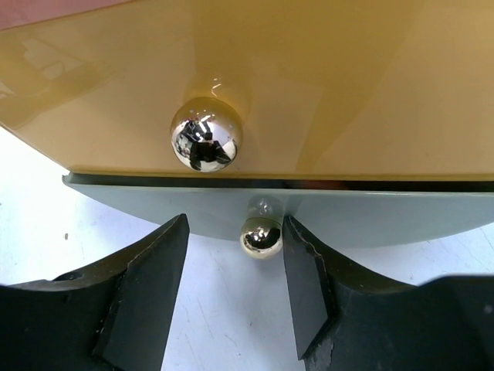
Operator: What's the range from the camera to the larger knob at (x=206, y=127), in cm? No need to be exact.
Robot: Roughly 9 cm from the viewpoint.
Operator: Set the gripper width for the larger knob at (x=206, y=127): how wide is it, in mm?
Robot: That'd be about 22 mm.
